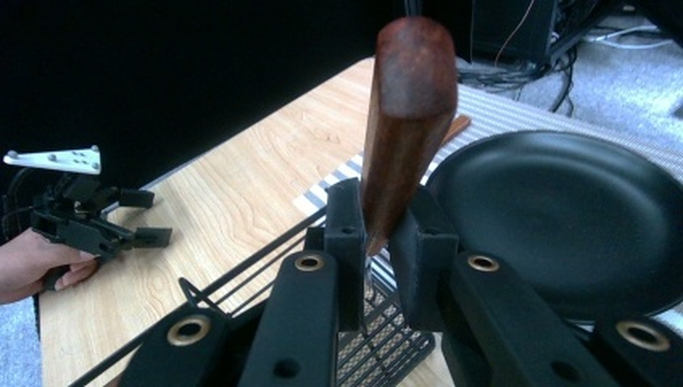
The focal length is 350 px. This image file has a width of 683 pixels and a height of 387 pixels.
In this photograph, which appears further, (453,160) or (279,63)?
(279,63)

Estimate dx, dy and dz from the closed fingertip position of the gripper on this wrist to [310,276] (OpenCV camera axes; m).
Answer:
(-0.015, 0.009, -0.046)

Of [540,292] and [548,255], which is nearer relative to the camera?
[540,292]

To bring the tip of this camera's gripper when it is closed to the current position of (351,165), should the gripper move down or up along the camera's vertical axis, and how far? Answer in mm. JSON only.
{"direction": "up", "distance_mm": 42}

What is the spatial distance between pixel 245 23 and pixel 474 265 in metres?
0.894

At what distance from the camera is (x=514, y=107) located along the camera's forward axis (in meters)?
0.445

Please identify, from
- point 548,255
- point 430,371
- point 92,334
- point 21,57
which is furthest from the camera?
point 21,57

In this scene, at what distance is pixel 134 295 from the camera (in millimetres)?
379

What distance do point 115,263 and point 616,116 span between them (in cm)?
147.1

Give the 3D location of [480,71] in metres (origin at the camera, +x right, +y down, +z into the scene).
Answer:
(0.618, -0.536, 1.541)

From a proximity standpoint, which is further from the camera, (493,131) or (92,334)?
(493,131)

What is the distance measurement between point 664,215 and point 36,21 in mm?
900

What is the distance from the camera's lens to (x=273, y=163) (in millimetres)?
485

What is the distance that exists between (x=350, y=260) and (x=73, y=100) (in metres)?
0.813

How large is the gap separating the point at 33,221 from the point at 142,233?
101 mm

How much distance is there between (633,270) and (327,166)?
0.317 metres

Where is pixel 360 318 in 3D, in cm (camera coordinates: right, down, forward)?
(0.5, 3.0, 8.3)

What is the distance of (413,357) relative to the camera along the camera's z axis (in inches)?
10.22

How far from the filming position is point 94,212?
1.322 ft

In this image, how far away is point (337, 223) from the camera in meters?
0.082

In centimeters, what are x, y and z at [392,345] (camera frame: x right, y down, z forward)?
(4.0, 12.0, 27.4)

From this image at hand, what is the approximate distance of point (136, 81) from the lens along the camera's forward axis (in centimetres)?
72.6

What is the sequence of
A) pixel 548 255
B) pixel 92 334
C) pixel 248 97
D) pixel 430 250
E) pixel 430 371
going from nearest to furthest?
pixel 430 250 → pixel 430 371 → pixel 548 255 → pixel 92 334 → pixel 248 97

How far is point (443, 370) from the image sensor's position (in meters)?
0.255

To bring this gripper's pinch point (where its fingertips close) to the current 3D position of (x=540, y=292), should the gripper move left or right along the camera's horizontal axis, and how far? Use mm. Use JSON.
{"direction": "right", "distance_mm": 143}

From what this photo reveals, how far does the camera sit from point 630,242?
10.95 inches

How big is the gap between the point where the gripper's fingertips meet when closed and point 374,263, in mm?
229
